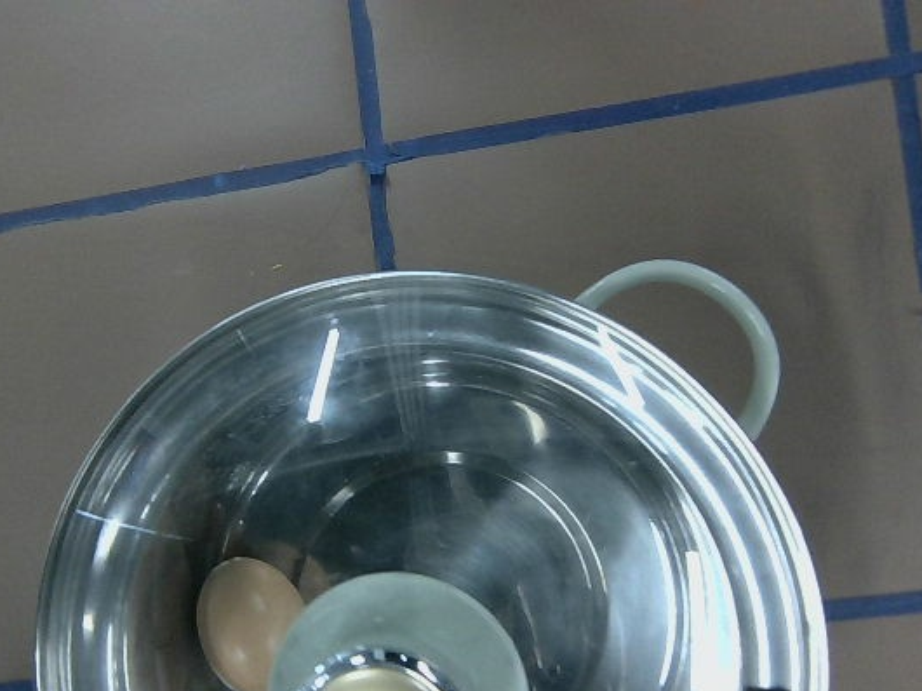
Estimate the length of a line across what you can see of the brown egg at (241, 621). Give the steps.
Real span ≈ 4.7 cm
Edge pixels: (219, 678), (265, 563)
Span in pixels = √((265 − 219)² + (678 − 563)²) = 124 px
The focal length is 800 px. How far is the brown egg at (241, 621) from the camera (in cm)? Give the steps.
Distance = focal length × real span / span in pixels = 800 × 4.7 / 124 = 30.3 cm
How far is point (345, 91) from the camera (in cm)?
38.7
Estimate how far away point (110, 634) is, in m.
0.271
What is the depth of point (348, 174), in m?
0.387
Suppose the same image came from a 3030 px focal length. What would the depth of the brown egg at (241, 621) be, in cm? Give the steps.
Distance = focal length × real span / span in pixels = 3030 × 4.7 / 124 = 114.8 cm
